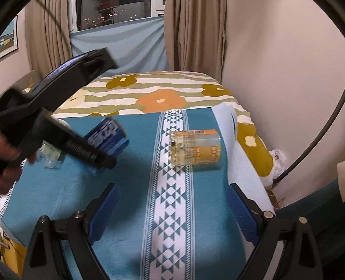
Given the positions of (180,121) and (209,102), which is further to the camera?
(209,102)

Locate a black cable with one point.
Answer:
(332,119)

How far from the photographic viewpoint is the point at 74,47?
3.415 ft

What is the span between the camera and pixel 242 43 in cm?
77.6

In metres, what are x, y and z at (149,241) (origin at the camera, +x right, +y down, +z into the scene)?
(-0.031, 0.138, 0.155)

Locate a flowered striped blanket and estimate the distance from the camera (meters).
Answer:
[158,93], 0.848 meters

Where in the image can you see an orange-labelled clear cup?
(195, 147)

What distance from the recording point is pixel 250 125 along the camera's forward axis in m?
0.52

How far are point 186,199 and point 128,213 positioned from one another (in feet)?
0.30

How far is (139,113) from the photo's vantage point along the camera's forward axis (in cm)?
70.9

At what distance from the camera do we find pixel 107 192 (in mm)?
92

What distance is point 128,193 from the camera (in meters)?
0.21

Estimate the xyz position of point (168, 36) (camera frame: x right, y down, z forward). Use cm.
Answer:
(-3.4, -98.6, 108.3)

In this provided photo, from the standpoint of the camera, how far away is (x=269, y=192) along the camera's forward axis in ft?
1.97

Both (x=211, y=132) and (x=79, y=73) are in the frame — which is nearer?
(x=79, y=73)

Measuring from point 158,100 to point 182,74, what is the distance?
0.48 m

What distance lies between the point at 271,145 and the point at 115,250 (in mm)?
835

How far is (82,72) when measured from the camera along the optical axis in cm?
9.5

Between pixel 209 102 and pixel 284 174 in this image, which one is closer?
pixel 284 174

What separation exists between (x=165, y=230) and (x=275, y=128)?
29.72 inches
